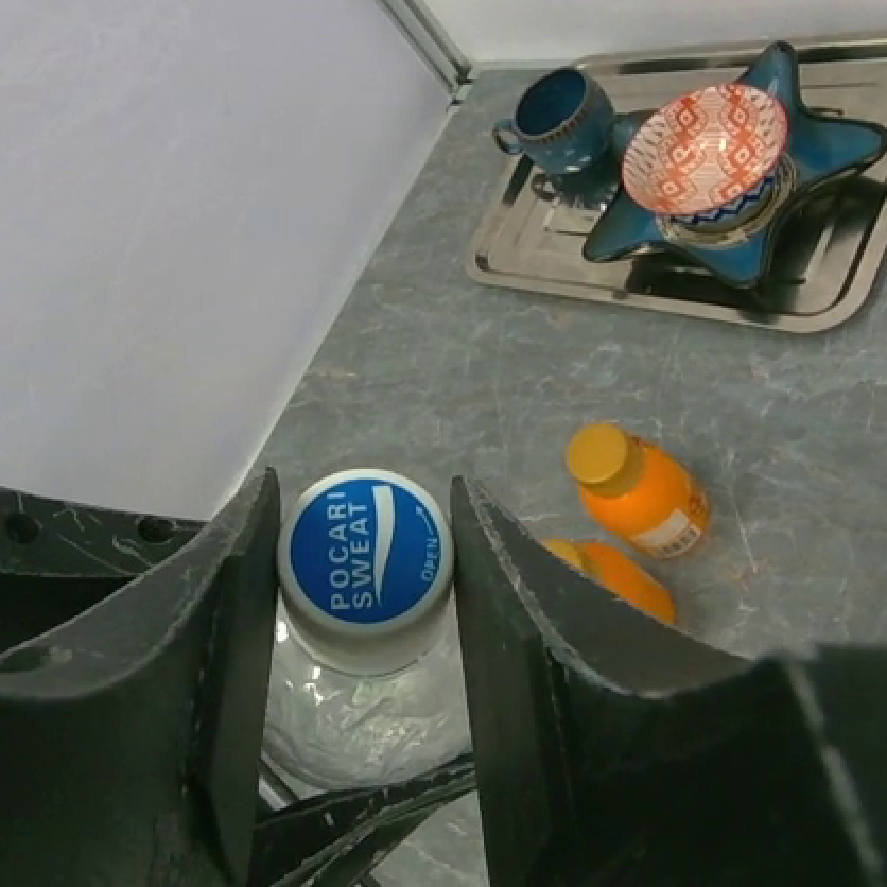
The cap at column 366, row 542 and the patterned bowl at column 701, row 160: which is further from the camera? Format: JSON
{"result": "patterned bowl"}
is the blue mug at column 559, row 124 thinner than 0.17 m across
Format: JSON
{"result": true}
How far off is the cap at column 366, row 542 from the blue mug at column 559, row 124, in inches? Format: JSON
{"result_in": 27.5}
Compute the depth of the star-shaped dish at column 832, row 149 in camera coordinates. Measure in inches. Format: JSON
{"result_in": 22.8}
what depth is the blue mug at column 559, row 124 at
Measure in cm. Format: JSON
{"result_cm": 76.1}
